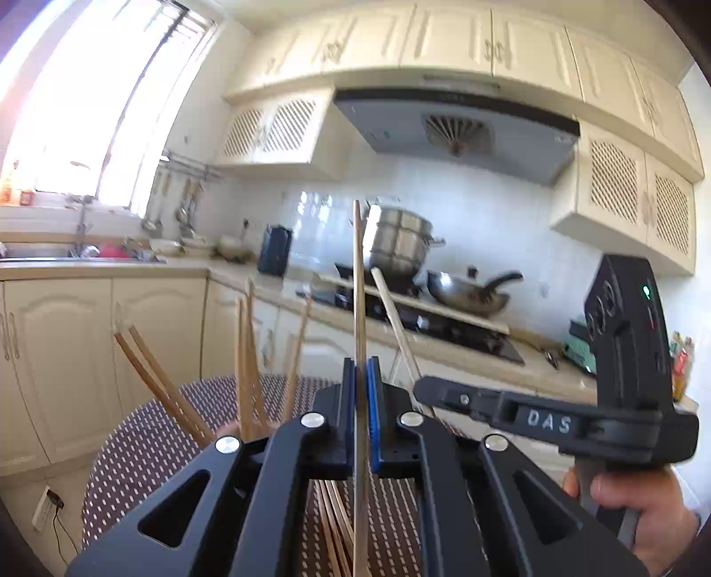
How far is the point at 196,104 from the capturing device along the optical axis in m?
1.12

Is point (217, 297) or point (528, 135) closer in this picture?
point (528, 135)

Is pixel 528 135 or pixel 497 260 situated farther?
pixel 497 260

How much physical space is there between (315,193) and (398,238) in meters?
0.74

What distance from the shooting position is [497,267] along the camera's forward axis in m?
1.12

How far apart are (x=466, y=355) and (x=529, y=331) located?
0.62 m

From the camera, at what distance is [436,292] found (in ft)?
3.08

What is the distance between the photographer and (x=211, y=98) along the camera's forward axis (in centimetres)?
118.9

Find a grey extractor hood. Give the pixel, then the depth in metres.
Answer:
[453,129], 0.898 metres

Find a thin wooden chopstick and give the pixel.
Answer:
(358, 284)

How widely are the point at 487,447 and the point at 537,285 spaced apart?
1259mm

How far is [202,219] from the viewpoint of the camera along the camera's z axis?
1.49m

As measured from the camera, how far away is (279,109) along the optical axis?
120.2 cm

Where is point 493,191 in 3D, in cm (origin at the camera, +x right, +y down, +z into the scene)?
(64.3, -50.6, 111.0)

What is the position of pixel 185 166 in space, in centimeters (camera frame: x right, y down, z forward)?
(-102.2, -77.9, 124.8)

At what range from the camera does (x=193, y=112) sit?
113.5 cm

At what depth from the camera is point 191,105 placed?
110.2cm

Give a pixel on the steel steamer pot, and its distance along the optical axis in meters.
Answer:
(400, 242), 0.959 meters

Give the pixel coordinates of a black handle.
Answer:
(504, 280)

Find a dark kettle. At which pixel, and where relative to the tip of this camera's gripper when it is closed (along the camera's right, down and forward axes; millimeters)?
(274, 251), offset (-382, -250, 1084)

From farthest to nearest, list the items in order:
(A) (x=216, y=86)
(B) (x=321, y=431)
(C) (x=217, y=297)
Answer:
(A) (x=216, y=86), (C) (x=217, y=297), (B) (x=321, y=431)

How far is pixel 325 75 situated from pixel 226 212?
1085mm
